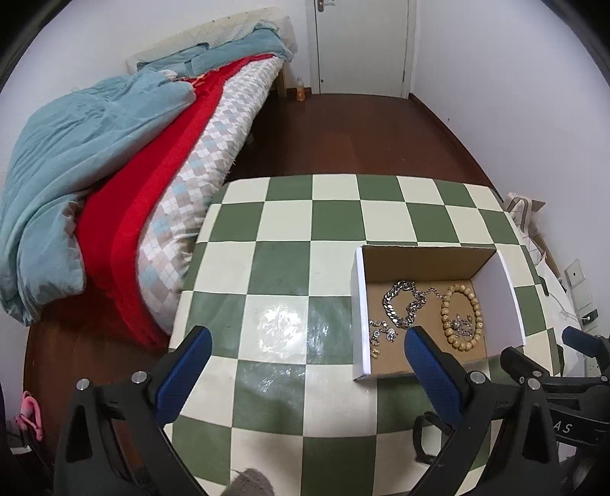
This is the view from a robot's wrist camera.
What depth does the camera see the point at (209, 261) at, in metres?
About 0.302 metres
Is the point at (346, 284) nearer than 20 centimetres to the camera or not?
Nope
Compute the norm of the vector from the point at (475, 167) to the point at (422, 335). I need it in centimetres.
About 142.8 centimetres
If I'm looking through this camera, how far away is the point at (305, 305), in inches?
About 10.4 inches
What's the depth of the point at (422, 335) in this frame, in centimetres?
About 9.4 centimetres
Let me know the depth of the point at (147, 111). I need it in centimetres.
About 42.9 centimetres
